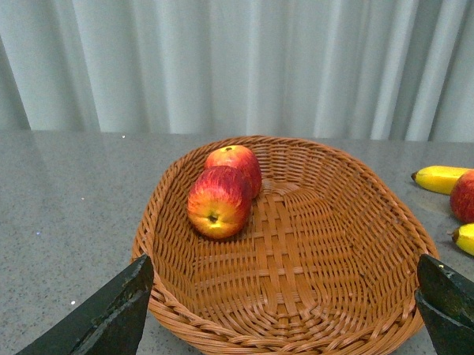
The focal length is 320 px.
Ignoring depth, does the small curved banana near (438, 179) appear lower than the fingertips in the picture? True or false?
false
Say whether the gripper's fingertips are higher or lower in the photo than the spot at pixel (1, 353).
higher
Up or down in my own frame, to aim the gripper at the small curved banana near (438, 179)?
down
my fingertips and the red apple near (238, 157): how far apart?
approximately 26.7 centimetres
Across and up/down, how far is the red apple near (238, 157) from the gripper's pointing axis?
left 2.3 centimetres / down 7.5 centimetres
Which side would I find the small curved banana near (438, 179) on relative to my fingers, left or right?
right
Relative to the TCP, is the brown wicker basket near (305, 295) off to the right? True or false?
true
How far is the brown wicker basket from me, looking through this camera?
approximately 26.8 centimetres
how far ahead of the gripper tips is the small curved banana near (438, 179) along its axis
approximately 31.9 centimetres
